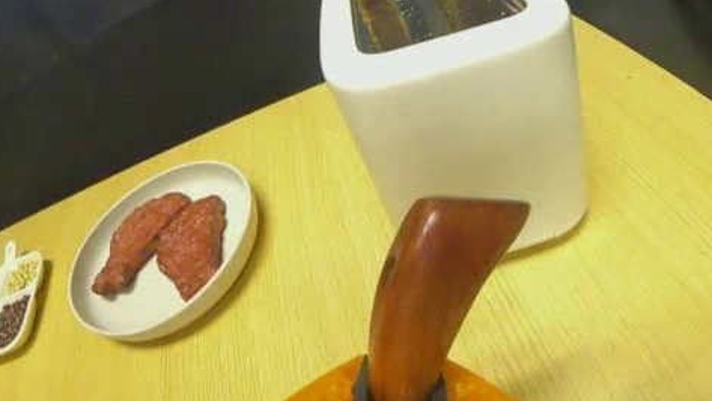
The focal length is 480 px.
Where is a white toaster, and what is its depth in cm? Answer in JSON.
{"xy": [459, 91], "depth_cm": 19.7}
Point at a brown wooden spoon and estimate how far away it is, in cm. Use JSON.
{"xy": [423, 296], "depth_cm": 10.4}
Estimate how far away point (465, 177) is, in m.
0.234
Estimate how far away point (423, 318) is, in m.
0.106
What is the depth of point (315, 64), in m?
0.623
